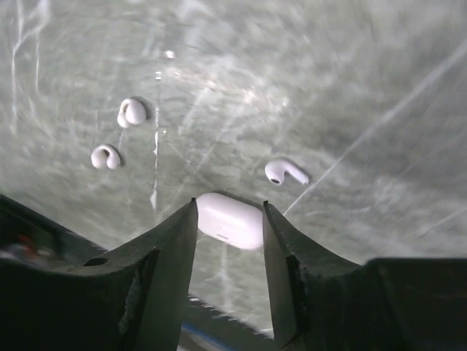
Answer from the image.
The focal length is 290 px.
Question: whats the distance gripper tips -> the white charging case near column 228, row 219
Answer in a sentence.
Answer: The distance from the fingertips to the white charging case is 7.7 centimetres.

